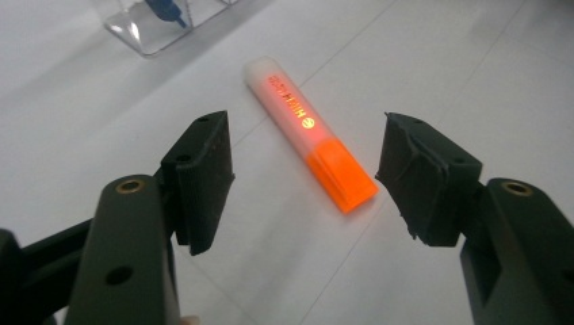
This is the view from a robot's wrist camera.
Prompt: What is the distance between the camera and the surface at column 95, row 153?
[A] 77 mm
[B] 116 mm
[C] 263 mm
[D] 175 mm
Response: D

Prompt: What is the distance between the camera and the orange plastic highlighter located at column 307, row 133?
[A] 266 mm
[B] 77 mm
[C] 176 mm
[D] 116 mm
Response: C

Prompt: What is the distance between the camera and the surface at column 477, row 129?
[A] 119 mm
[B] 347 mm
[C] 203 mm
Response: C

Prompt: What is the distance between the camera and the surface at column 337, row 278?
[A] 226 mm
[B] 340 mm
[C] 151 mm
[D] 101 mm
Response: C

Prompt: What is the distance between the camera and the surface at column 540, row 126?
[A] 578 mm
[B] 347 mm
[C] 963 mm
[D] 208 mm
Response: D

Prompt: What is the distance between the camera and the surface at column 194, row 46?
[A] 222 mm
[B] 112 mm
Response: A

